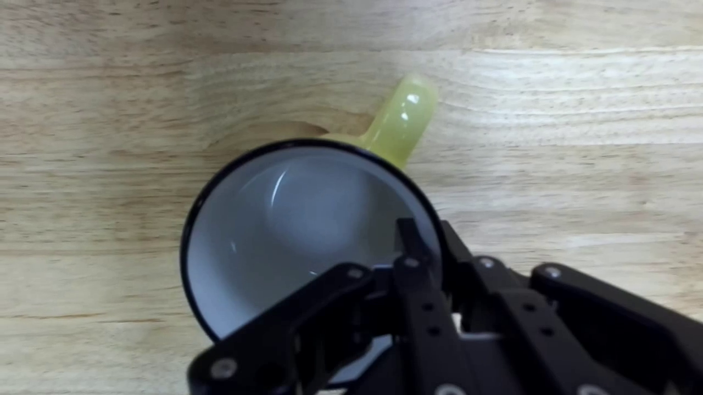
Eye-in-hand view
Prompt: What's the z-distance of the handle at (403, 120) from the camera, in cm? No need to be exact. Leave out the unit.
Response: 21

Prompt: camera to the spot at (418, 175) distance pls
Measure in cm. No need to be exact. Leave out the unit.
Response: 23

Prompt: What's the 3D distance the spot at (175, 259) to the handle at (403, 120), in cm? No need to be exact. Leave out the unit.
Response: 15

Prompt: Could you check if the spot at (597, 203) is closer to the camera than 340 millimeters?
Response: yes

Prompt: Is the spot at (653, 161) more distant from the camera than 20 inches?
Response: no

